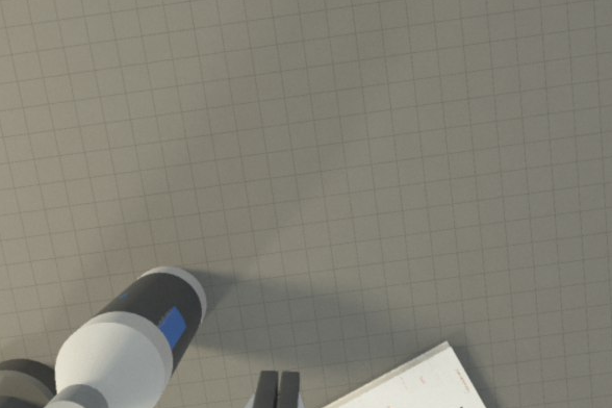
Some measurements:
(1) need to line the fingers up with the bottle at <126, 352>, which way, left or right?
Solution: I'm going with left.
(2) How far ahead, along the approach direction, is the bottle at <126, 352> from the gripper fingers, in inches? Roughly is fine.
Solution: About 3 inches.
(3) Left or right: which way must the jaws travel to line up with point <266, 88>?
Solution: left
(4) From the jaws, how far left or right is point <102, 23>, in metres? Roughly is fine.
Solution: Probably 0.16 metres left.
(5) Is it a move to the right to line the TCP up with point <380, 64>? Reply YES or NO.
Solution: YES
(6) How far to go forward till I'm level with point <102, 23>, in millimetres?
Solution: About 188 millimetres along the axis.
